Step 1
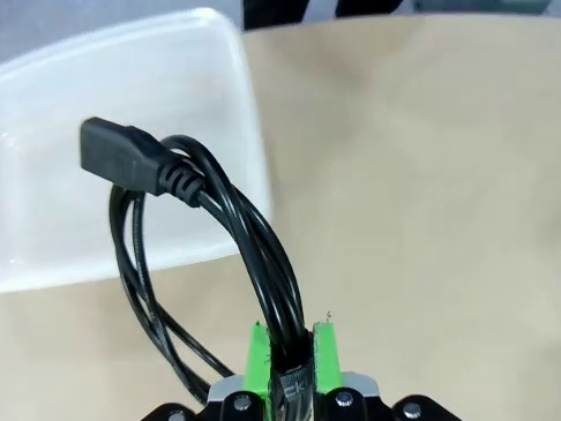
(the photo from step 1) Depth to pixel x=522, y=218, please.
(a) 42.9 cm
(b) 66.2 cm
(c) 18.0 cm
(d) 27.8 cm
(a) 42.9 cm
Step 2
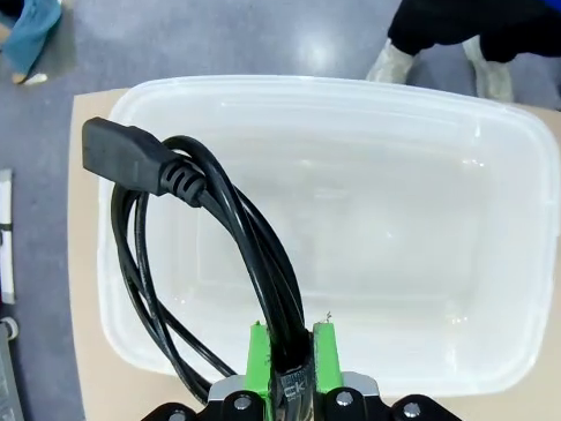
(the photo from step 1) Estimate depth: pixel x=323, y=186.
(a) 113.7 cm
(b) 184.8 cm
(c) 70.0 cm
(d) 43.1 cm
(d) 43.1 cm
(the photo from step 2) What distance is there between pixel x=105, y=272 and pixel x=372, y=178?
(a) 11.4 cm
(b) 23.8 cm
(b) 23.8 cm
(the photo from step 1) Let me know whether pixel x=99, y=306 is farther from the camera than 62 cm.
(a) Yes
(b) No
(b) No
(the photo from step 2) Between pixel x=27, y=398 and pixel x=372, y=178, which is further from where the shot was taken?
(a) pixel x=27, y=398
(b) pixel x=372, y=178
(a) pixel x=27, y=398
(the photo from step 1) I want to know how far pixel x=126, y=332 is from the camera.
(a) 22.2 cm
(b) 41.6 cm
(b) 41.6 cm
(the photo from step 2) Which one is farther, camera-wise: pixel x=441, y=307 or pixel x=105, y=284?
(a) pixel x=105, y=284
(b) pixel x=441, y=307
(b) pixel x=441, y=307
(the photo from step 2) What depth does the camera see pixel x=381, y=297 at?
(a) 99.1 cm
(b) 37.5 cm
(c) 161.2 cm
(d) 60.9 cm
(b) 37.5 cm
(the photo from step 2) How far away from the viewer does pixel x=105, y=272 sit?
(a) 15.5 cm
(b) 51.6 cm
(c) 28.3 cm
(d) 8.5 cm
(c) 28.3 cm
